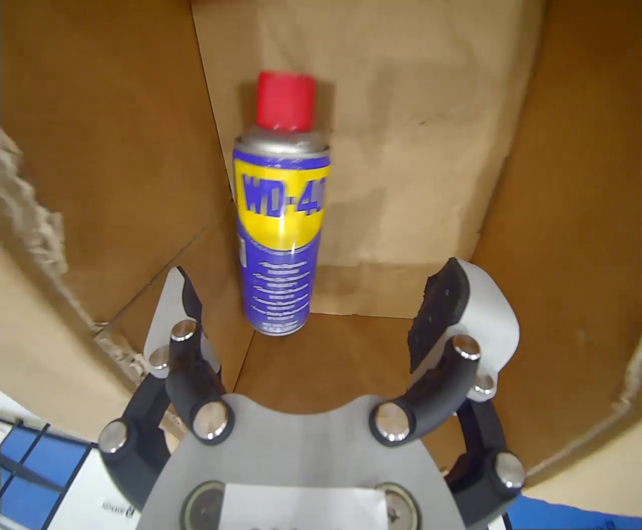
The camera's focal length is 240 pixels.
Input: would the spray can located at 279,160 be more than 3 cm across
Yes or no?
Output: yes
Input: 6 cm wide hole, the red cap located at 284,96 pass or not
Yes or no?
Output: yes
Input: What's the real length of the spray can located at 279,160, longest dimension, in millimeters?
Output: approx. 186 mm
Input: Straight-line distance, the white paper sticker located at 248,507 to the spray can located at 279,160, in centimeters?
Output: approx. 13.1 cm
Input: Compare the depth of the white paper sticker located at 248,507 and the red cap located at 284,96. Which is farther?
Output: the red cap
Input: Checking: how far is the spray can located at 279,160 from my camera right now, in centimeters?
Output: approx. 12.7 cm
